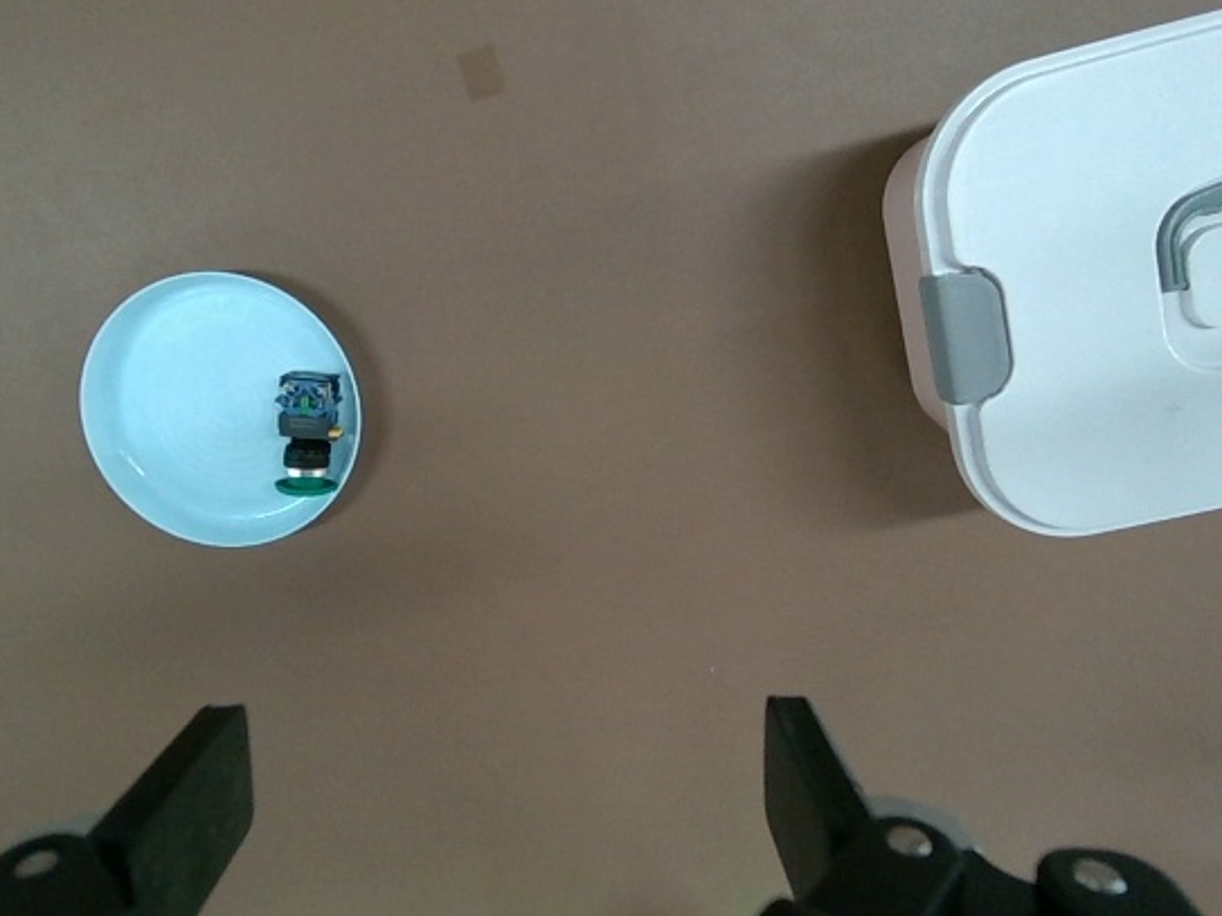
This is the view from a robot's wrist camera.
Query: Estimate the light blue plate's real width, not how big it looks in the image. Round it.
Result: Approximately 7 inches
Query: Identify whichever of the white lidded box and the light blue plate lies farther from the camera.
Result: The light blue plate
